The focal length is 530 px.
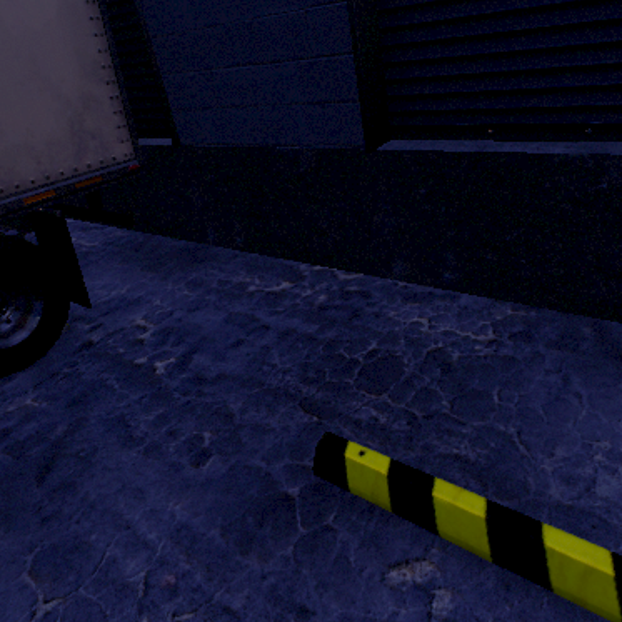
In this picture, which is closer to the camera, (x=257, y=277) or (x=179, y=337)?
(x=179, y=337)

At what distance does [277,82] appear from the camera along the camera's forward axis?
364cm

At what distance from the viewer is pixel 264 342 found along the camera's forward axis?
407cm

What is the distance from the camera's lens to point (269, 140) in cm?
397

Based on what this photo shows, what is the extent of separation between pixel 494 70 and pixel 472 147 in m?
0.44

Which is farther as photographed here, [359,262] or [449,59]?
[359,262]

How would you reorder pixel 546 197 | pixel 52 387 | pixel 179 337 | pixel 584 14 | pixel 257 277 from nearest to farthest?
pixel 584 14
pixel 546 197
pixel 52 387
pixel 179 337
pixel 257 277

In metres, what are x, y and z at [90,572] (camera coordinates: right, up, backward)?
(-1.02, -1.19, -2.54)

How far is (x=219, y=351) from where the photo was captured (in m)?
4.05

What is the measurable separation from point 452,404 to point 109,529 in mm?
1980

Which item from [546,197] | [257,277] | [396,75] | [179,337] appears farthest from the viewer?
[257,277]

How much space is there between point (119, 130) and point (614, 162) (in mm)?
3621

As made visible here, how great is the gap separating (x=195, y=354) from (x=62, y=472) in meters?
1.24

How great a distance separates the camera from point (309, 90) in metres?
3.52

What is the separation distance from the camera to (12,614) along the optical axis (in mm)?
2403

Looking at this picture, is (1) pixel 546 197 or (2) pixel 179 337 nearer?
(1) pixel 546 197

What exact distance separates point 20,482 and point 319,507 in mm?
1752

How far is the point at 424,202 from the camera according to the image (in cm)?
348

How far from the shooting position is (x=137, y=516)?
9.15 ft

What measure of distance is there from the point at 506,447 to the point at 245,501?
137cm

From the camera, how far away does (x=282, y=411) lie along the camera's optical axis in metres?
3.36

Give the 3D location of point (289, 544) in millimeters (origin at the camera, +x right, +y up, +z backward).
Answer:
(-107, -1054, -2548)

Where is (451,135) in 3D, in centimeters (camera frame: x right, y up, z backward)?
(88, 112, -334)
